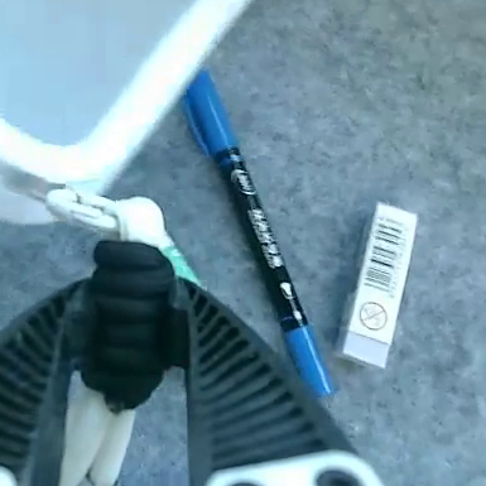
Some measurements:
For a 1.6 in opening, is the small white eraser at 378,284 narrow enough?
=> yes
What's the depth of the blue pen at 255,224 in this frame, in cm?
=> 22.1 cm
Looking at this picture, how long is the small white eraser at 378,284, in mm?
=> 60 mm
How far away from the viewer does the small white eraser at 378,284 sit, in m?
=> 0.213 m
